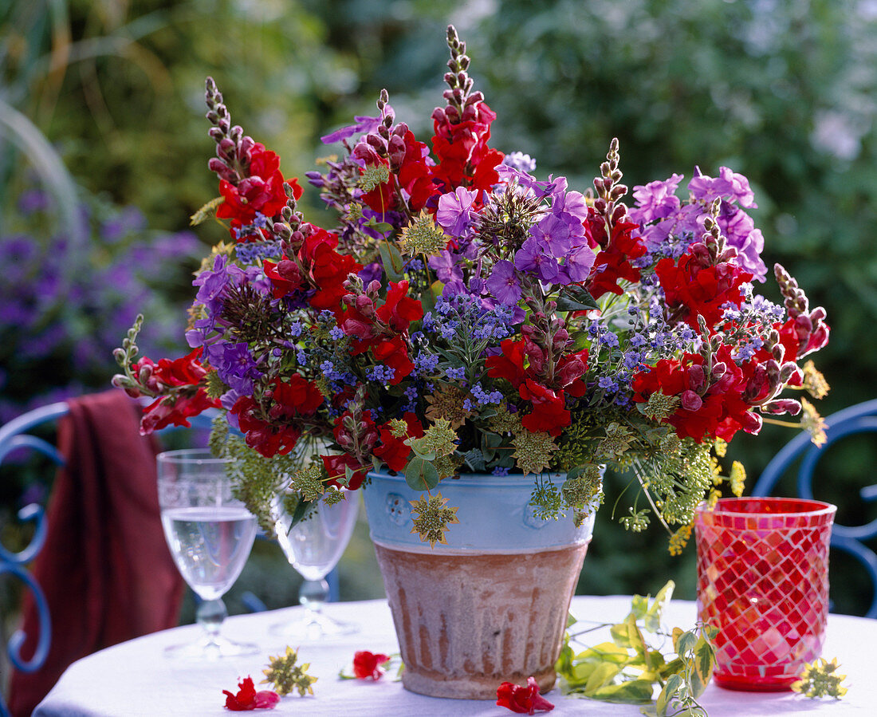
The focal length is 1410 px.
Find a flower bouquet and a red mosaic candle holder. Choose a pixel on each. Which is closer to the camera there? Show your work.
Flower bouquet: at (477, 327), depth ~ 93.4 cm
Red mosaic candle holder: at (763, 587), depth ~ 103.0 cm
Depths: 93.4 < 103.0
Answer: flower bouquet
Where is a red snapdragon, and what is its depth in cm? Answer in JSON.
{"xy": [700, 288], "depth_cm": 93.5}
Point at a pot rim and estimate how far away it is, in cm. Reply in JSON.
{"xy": [473, 479], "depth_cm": 98.2}
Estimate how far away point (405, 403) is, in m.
0.977
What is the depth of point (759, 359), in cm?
97.6
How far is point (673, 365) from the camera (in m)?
0.925
